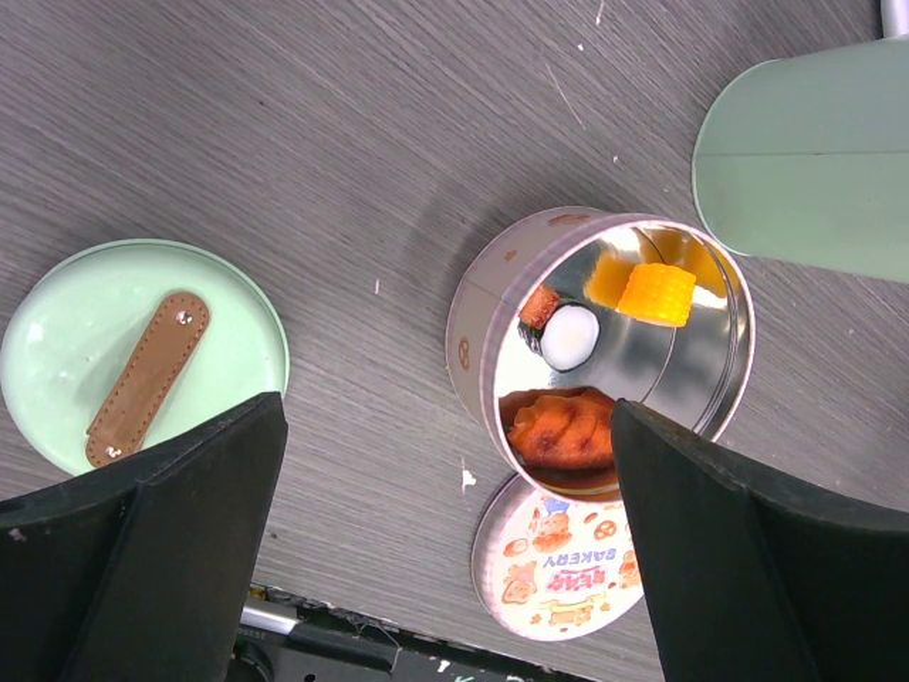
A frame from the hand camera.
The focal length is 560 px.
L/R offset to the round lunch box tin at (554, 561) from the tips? right by 6.2 cm
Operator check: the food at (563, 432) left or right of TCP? right
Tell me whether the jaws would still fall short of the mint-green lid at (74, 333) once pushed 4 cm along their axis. yes
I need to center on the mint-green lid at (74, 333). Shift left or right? left
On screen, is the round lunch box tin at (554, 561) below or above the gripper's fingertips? below
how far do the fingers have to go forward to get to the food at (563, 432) about 6.3 cm
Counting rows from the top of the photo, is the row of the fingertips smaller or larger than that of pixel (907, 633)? smaller
